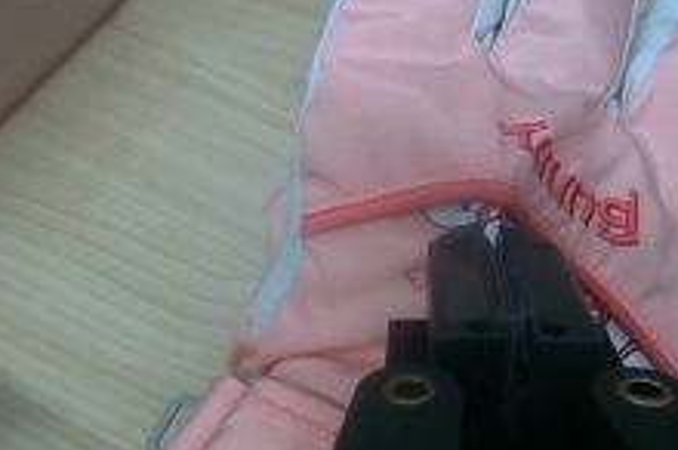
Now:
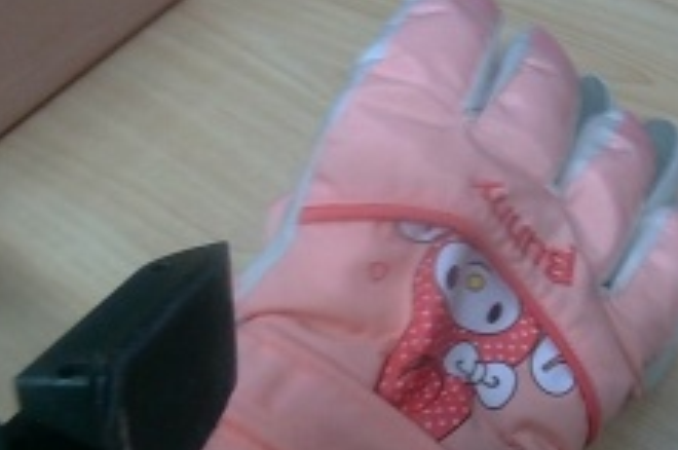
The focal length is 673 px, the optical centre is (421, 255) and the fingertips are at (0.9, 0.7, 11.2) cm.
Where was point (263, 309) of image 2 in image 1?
[283, 354]
